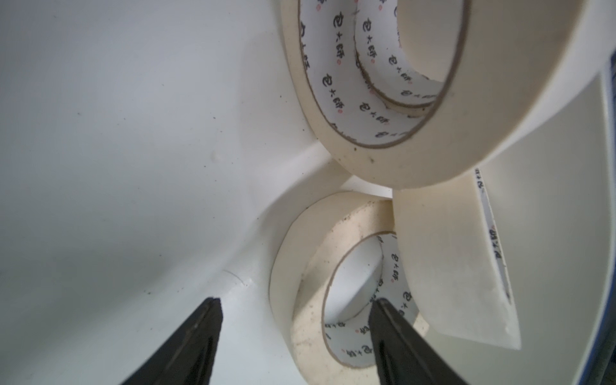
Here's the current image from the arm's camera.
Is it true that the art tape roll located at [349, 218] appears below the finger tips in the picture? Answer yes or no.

No

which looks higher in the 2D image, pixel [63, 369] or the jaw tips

The jaw tips

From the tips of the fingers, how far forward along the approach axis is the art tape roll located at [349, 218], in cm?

~3.3 cm

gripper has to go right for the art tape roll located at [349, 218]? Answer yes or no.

Yes

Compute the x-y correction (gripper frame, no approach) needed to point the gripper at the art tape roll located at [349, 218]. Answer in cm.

2.6 cm right, then 2.2 cm up

